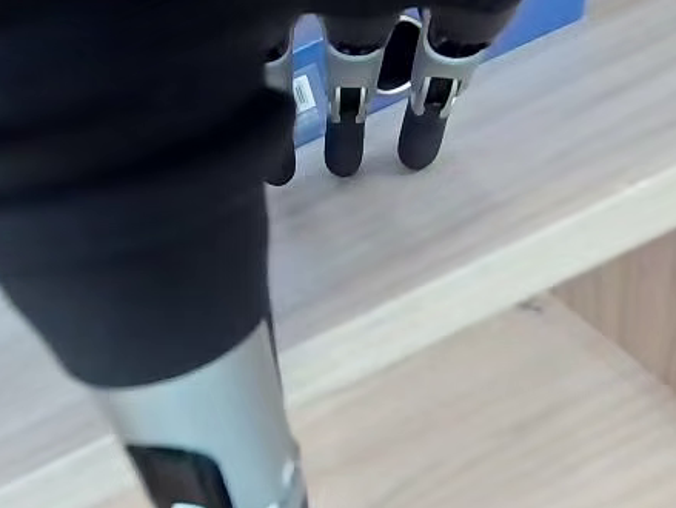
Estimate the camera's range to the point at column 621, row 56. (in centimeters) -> Close to 18.2 centimeters.
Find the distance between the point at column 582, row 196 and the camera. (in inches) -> Maybe 4.8 inches.
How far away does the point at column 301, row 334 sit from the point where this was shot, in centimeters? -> 11.4 centimeters.
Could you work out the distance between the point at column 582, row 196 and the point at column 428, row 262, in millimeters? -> Somewhere around 40 millimeters.
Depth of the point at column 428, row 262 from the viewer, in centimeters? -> 12.3 centimeters from the camera.
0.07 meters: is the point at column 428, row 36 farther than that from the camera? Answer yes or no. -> Yes
